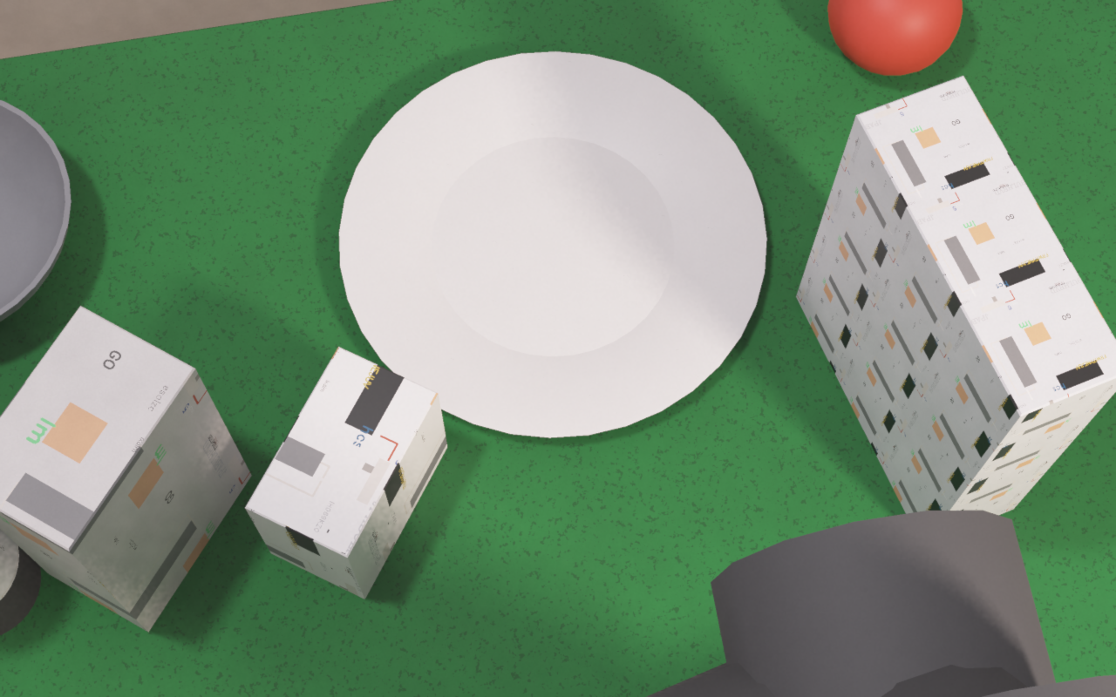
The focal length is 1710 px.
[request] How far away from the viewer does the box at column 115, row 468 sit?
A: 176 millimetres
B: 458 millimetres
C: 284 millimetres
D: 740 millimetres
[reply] D
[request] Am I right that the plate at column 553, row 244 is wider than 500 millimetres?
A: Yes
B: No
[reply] B
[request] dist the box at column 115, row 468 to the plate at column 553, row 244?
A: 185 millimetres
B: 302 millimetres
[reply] B
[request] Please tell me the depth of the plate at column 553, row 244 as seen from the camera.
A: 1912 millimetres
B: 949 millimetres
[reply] B
